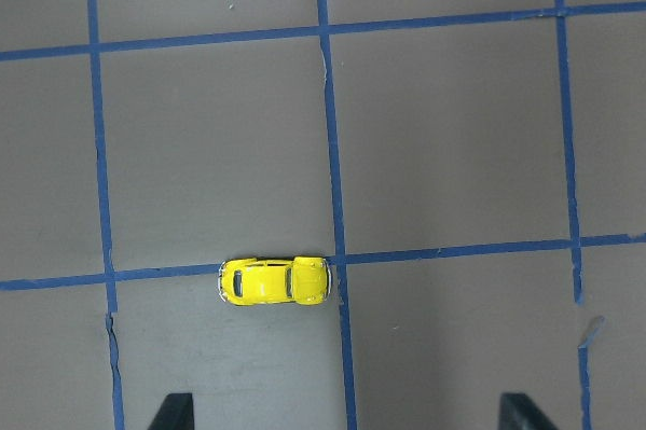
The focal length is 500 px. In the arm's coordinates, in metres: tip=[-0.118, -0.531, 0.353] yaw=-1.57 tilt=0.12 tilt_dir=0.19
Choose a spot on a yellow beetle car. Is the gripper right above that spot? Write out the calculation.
Yellow beetle car: pixel (249, 280)
Spot straight below the gripper: (324, 287)
Gap right in the picture ~ -0.071 m
Gap up in the picture ~ 0.008 m
Picture right, in the arm's axes = (cos(yaw), sin(yaw)) = (cos(-1.57), sin(-1.57)) = (0.001, -1.000)
Picture up, in the arm's axes = (-sin(yaw), cos(yaw)) = (1.000, 0.001)
Move = gap right * picture right + gap up * picture up = -0.071 * (0.001, -1.000) + 0.008 * (1.000, 0.001) = (0.008, 0.071) m
Goal = tip + move = (-0.118, -0.531) + (0.008, 0.071) = (-0.110, -0.460) m
Length of the move = sqrt(0.008**2 + 0.071**2) = 0.071 m
Lined up (within 0.02 m)? 0.071 >= 0.02, so no
